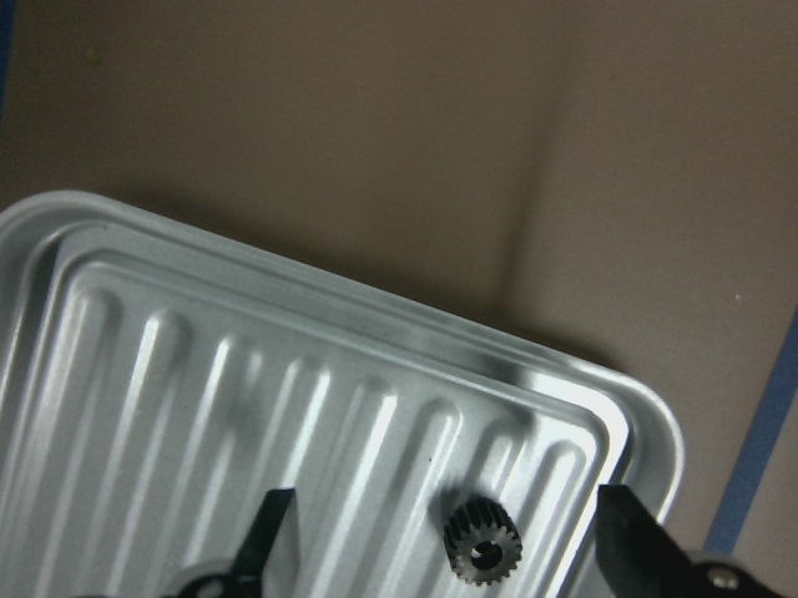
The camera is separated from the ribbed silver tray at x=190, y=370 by 16 cm.
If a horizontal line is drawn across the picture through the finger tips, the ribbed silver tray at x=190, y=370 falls above it.
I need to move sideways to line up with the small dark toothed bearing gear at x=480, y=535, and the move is 1 cm to the right.
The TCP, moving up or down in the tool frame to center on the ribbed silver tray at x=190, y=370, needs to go 4 cm up.
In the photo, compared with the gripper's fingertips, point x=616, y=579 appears lower.
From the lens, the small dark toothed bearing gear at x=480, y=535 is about 16 cm away.
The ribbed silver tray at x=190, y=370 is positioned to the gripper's left.
